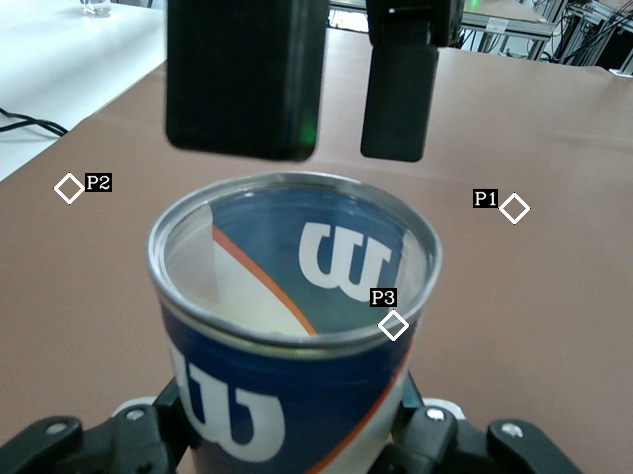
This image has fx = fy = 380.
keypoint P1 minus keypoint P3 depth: 40.9 cm
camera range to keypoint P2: 44.1 cm
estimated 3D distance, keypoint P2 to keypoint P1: 55.1 cm
